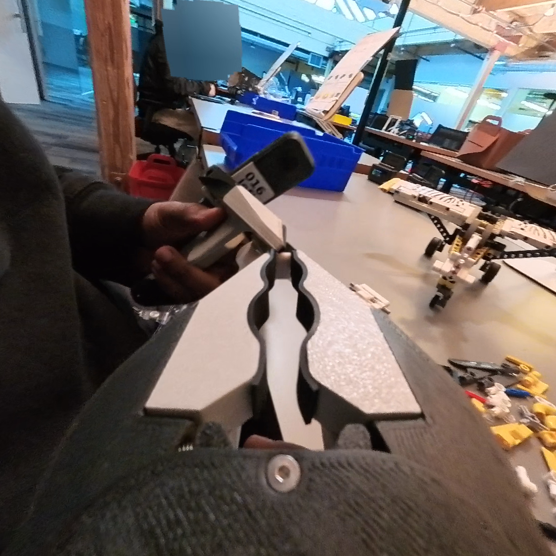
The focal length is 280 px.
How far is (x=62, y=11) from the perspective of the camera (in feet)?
13.124

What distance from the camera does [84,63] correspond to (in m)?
4.455

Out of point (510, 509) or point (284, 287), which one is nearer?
point (510, 509)

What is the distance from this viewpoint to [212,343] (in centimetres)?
8.1

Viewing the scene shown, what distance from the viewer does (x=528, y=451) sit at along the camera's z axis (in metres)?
0.192

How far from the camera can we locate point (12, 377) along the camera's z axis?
0.127 meters

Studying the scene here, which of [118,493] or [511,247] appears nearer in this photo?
[118,493]

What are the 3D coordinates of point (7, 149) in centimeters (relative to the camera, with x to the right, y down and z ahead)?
(-14.2, -6.8, 15.2)

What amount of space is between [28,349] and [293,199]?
482 mm

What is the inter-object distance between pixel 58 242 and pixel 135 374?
0.144m

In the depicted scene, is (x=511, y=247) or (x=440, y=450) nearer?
(x=440, y=450)

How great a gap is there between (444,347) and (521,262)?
423mm

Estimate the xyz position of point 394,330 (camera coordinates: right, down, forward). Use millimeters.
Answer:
(35, 16, 86)

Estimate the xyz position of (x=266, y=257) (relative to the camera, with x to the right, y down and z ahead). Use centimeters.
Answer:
(-0.5, -0.9, 12.4)

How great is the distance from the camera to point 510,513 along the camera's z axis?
0.048 metres

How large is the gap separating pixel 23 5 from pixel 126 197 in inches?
213.14

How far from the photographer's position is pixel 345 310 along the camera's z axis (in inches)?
3.67

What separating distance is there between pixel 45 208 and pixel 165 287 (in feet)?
0.289

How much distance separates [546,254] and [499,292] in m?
0.084

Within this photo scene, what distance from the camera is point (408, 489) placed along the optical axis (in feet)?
0.156

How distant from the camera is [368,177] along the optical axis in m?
0.900

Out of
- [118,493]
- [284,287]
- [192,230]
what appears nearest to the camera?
[118,493]

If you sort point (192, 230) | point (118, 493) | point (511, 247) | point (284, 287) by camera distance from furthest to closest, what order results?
1. point (511, 247)
2. point (284, 287)
3. point (192, 230)
4. point (118, 493)
